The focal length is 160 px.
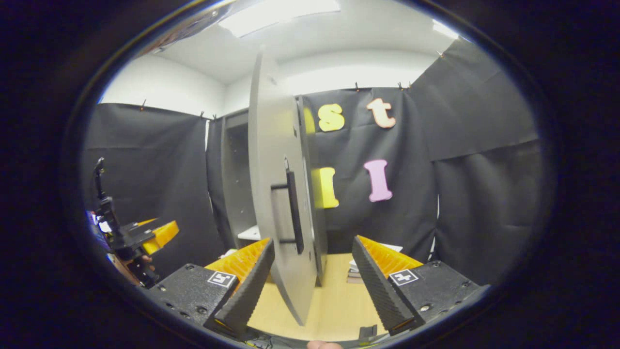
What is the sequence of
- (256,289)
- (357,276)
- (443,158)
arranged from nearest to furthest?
(256,289), (357,276), (443,158)

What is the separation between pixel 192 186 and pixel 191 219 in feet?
1.039

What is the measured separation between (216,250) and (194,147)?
1104 millimetres

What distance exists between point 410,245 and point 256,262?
1118mm

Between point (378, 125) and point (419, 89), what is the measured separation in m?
0.513

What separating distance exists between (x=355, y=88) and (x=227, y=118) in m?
1.044

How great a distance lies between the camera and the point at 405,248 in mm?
821

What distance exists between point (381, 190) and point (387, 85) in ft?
3.659

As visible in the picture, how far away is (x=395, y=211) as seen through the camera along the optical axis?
877mm

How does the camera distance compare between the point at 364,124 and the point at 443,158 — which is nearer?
the point at 443,158

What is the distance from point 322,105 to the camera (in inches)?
44.83

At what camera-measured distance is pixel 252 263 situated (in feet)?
0.318

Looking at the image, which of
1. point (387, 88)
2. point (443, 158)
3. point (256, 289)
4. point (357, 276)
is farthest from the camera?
point (387, 88)

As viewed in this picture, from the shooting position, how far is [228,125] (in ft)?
2.155

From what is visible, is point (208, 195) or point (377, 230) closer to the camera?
point (377, 230)

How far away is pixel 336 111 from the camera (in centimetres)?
110.5

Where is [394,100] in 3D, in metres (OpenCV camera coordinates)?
(0.680, -0.719, 0.983)

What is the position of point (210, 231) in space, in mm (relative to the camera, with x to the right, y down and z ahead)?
(-919, 554, 1125)

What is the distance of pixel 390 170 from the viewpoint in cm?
92.8

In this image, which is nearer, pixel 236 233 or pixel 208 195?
pixel 236 233

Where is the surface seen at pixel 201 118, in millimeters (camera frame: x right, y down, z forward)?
(-1070, -660, 1137)

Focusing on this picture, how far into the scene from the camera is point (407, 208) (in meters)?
0.861

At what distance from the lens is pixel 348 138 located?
1.062m
